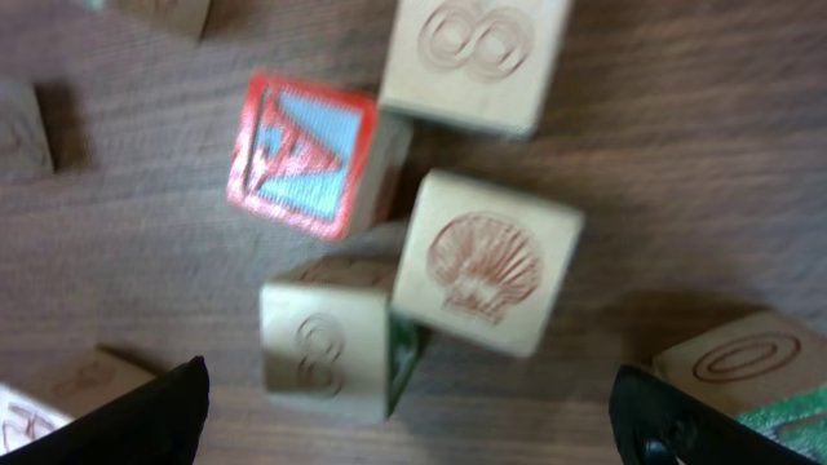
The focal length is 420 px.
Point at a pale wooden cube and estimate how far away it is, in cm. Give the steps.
Pixel: (492, 237)
Edge pixels: (408, 237), (559, 287)
Span in the image = sqrt((559 - 408)^2 + (287 - 237)^2) = 159 px
True span ≈ 3.0 cm
Distance = focal length * true span / span in the image = 420 * 3.0 / 159 = 7.9 cm
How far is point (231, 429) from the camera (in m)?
0.142
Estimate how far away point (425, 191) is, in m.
0.083
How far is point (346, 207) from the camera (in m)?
0.088
